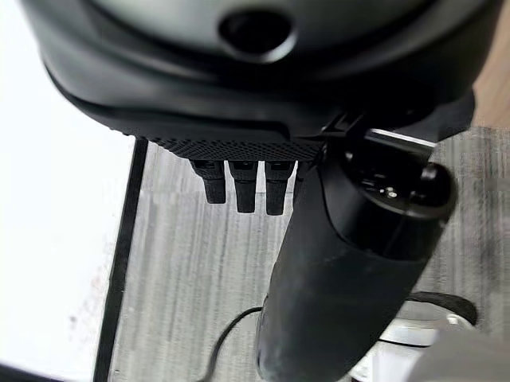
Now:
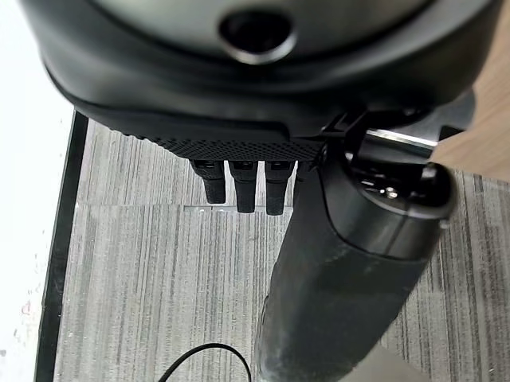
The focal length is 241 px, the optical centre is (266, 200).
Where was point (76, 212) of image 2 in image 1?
[141, 199]
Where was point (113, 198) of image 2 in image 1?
[172, 186]
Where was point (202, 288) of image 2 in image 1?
[248, 275]
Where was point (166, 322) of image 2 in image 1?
[214, 306]
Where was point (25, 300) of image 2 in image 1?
[94, 275]
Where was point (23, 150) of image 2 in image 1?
[99, 140]
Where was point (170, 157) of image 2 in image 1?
hidden
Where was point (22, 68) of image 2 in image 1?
hidden
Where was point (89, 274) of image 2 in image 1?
[149, 255]
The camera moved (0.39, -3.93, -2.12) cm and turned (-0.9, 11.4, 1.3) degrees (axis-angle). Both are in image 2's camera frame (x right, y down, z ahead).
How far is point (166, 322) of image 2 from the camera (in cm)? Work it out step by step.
Match in image 1: (214, 306)
Lens distortion: small
Without the rotation = (214, 306) rotated by (0.9, -11.4, -1.3) degrees = (164, 310)
Parallax in y = 310 - 322 = -12 px
Pixels from centre = 310 - 200 = 110 px
Depth = (focal length · move down - pixels from centre · move ahead) / parallax = (241 · (-3.93) - 110 · (-2.12)) / (-12) = (-947.13 - (-233.2)) / (-12) = -713.93 / (-12) = 59.5 cm
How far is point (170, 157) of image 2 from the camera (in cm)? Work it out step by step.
Match in image 1: hidden, so can't triangulate
Depth ≈ 67.3 cm
